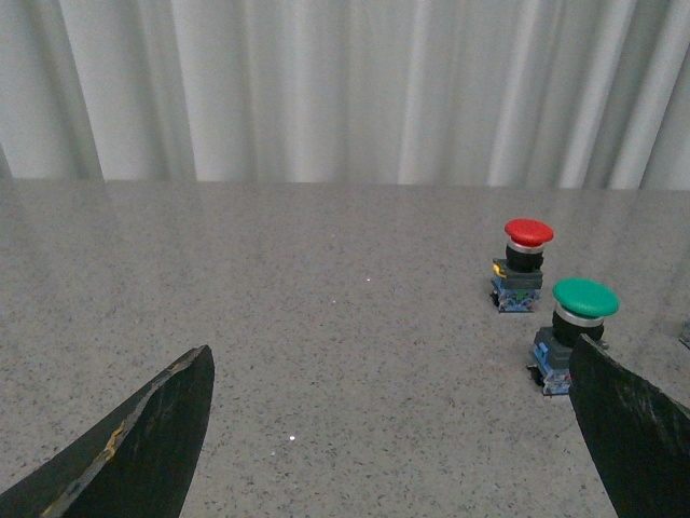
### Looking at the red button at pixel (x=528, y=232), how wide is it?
0.036 m

